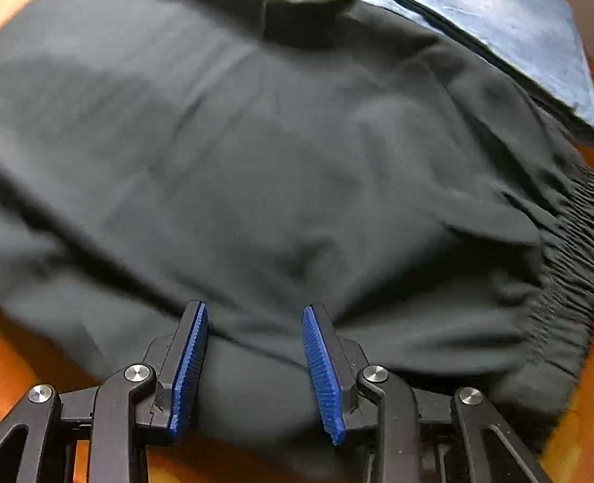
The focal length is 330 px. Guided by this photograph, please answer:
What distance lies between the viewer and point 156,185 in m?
0.135

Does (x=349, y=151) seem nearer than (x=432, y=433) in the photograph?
No

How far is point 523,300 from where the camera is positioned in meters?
0.125

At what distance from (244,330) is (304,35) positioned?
16.0 cm

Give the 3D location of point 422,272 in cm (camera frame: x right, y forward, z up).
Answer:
(5.2, 12.7, -1.3)

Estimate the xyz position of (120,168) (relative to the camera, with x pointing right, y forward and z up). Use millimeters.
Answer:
(-83, 135, 35)

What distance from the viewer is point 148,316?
0.117m

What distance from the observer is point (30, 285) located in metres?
0.109

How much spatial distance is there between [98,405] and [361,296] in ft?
0.324

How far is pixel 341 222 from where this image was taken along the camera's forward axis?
0.443ft

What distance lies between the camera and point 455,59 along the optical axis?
13.9 cm

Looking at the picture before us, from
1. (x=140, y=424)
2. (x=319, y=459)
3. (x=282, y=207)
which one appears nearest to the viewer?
(x=140, y=424)

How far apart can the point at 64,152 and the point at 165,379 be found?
0.435 feet

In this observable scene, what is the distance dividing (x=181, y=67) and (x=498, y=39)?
25.6 cm

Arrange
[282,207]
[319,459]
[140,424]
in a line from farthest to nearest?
[282,207] > [319,459] > [140,424]

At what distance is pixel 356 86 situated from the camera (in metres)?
0.156

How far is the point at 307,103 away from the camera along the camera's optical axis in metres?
0.154

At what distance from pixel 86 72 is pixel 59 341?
6.11 inches

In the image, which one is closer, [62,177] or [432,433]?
[432,433]

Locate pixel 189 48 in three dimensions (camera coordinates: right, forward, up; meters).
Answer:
(-0.059, 0.159, 0.113)

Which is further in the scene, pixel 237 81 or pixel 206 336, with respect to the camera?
pixel 237 81

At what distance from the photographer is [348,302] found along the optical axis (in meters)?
0.126

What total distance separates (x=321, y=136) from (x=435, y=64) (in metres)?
0.078
